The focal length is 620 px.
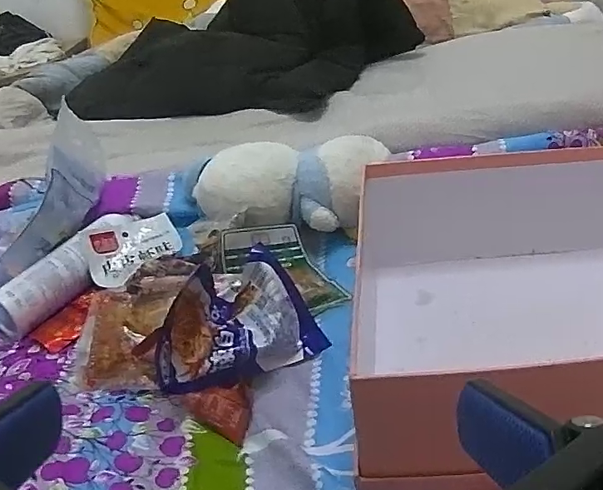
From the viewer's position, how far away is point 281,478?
42.2 cm

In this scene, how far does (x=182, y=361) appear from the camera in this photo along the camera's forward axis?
0.486 m

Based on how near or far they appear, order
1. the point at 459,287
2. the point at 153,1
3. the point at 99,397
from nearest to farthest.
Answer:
the point at 99,397 → the point at 459,287 → the point at 153,1

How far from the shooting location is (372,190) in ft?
1.973

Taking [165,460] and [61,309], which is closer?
[165,460]

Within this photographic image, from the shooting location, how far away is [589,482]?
0.238 feet

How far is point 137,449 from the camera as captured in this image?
456 mm

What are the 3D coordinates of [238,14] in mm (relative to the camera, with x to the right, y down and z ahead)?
(-116, -436, 1109)

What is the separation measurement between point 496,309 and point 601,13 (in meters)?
1.007

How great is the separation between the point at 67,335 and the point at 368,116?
0.521 meters

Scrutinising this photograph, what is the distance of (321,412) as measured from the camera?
1.568 feet

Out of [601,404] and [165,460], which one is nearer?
[601,404]

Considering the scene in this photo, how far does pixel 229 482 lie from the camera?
422 mm

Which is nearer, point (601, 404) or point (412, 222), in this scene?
point (601, 404)

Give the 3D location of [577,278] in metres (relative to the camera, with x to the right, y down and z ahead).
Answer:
(0.276, 0.033, 0.574)

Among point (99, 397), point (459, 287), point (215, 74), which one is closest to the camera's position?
point (99, 397)

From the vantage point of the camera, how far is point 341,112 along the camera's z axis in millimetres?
923

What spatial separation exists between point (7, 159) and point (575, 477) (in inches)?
40.69

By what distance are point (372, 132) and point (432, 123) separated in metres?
0.082

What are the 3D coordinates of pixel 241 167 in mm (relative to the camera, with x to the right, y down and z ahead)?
(-66, -86, 683)

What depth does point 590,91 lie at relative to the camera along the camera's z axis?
825 millimetres

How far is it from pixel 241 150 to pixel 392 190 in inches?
7.73

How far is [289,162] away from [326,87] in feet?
1.091
